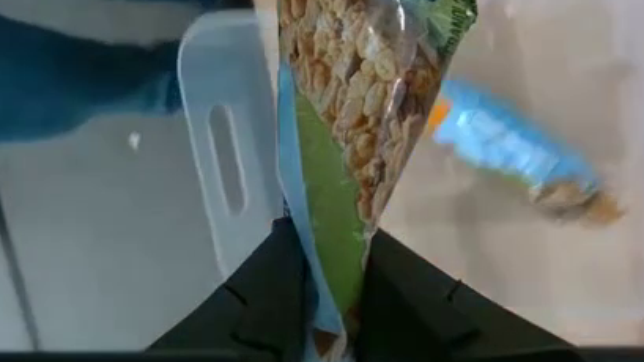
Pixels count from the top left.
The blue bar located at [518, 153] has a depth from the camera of 25 cm.
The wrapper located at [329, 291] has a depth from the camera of 9 cm.
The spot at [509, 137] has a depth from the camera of 24 cm.
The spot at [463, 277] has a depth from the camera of 30 cm.
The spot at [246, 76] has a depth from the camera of 31 cm.
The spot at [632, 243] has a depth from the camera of 26 cm.
